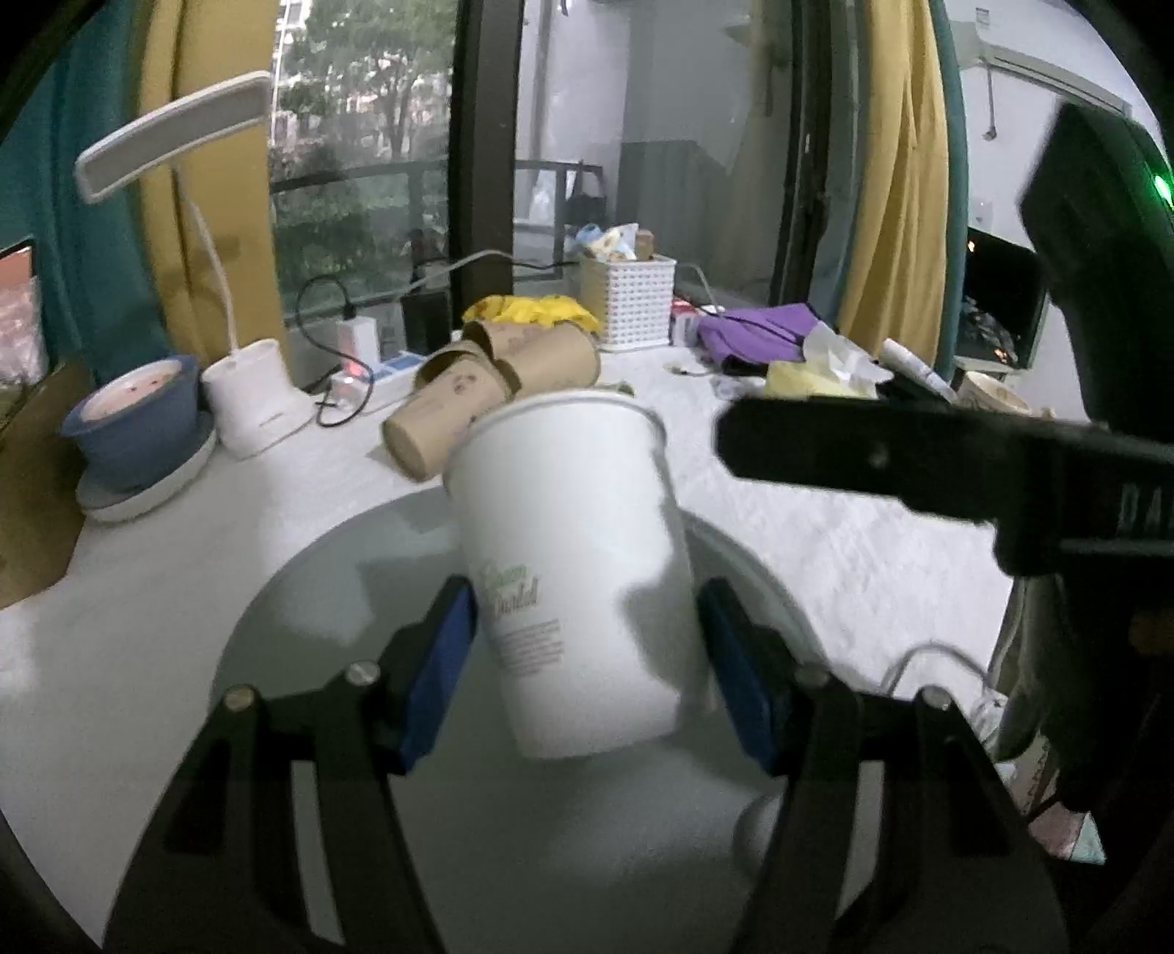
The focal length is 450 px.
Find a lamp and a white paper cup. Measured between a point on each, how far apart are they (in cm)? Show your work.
Lamp: pixel (254, 398), depth ≈ 36.5 cm
White paper cup: pixel (569, 518), depth ≈ 9.6 cm
Offset in the image plane ≈ 34.3 cm
Depth offset = 36.5 - 9.6 = 26.9 cm
Total distance = sqrt(offset in the image plane^2 + depth offset^2) = sqrt(34.3^2 + 26.9^2) = 43.6 cm
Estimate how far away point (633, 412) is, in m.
0.110
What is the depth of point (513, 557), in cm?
9.5
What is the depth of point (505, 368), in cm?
39.7
